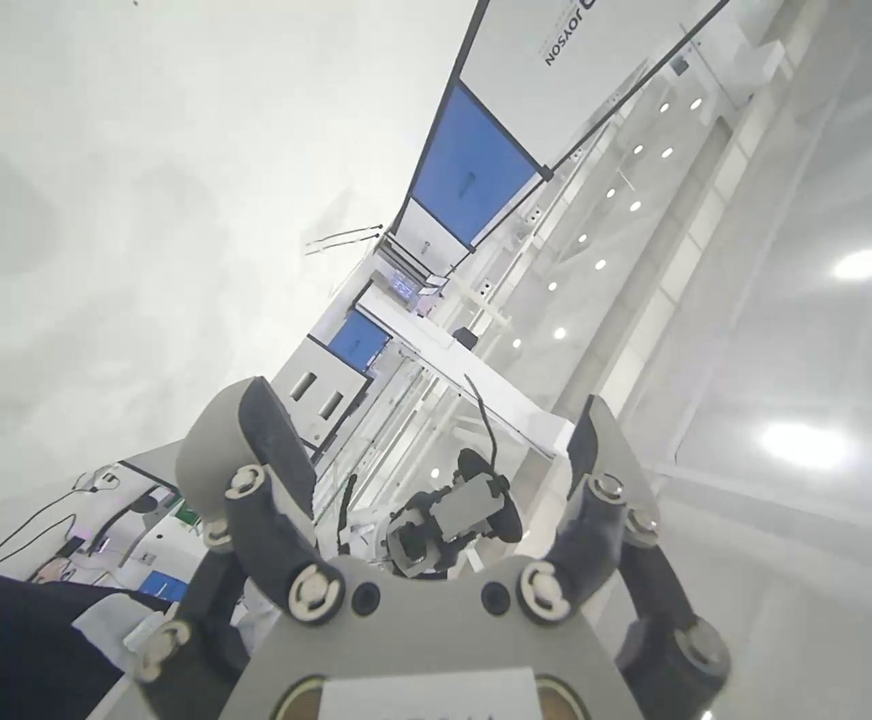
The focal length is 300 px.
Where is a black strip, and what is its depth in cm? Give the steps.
Pixel: (543, 171)
Edge pixels: (456, 83), (551, 178)
Span in the image = √((551 - 456)² + (178 - 83)²) = 134 px
Actual span ≈ 89.5 cm
Distance from the camera = focal length · actual span / span in the image = 300 · 89.5 / 134 = 200.4 cm
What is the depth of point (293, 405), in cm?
117.4
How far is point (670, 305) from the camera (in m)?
4.755
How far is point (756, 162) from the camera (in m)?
4.583
